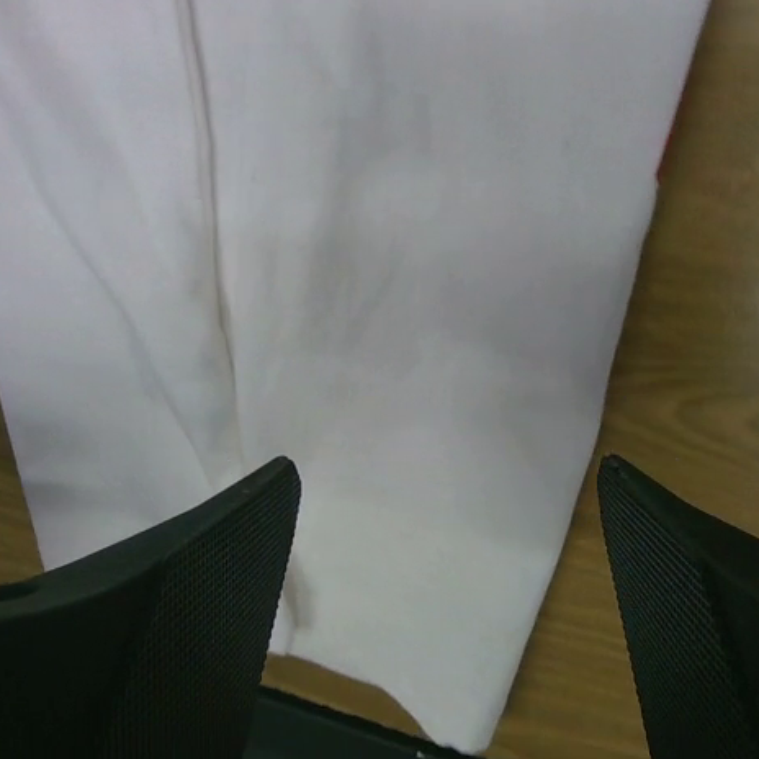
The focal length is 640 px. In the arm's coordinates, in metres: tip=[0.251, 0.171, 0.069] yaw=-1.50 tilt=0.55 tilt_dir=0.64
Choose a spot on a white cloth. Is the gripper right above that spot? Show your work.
White cloth: pixel (326, 228)
Going straight down, the gripper lands at: (507, 378)
Error right in the picture ~ -0.056 m
Error up in the picture ~ 0.044 m
Picture right, in the arm's axes = (cos(yaw), sin(yaw)) = (cos(-1.50), sin(-1.50)) = (0.071, -0.997)
Picture up, in the arm's axes = (-sin(yaw), cos(yaw)) = (0.997, 0.071)
Move = error right * picture right + error up * picture up = -0.056 * (0.071, -0.997) + 0.044 * (0.997, 0.071) = (0.040, 0.059) m
Goal = tip + move = (0.251, 0.171) + (0.040, 0.059) = (0.291, 0.230) m
Length of the move = sqrt(0.040**2 + 0.059**2) = 0.071 m
Lined up (within 0.02 m)? 0.071 >= 0.02, so no
